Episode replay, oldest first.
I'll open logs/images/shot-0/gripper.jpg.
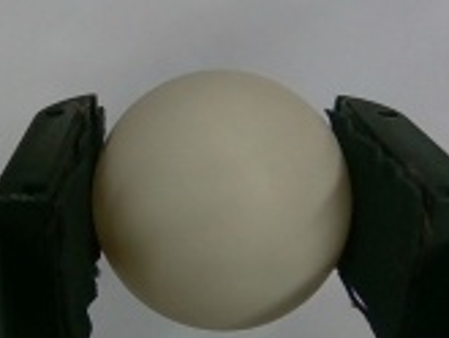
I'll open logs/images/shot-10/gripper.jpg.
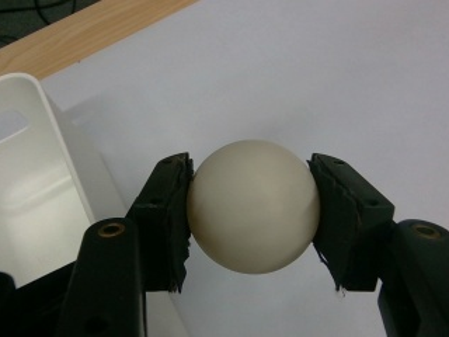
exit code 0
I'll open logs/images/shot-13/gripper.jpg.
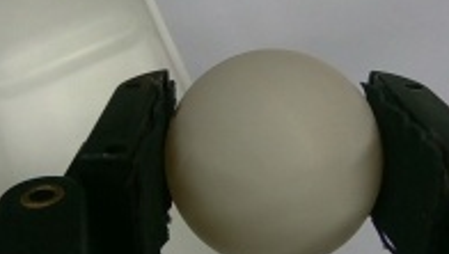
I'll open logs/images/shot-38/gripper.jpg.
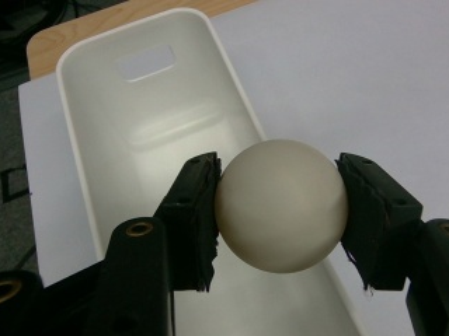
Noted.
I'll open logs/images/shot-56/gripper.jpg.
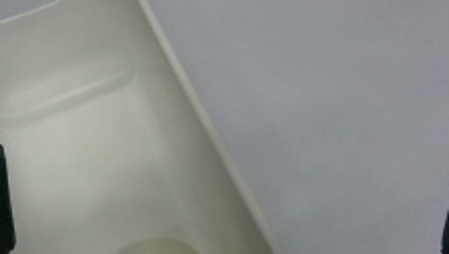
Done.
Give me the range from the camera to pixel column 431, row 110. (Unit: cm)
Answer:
26.0 centimeters
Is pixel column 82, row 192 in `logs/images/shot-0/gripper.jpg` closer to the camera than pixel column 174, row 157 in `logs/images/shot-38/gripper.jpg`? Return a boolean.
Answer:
True
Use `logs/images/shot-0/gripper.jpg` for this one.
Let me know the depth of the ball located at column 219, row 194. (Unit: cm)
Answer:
8.3 centimeters
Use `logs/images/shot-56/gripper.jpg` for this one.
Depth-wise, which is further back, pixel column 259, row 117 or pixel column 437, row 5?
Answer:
Pixel column 437, row 5
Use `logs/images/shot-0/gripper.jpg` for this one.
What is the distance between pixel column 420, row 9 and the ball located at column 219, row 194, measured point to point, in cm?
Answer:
18.8 centimeters
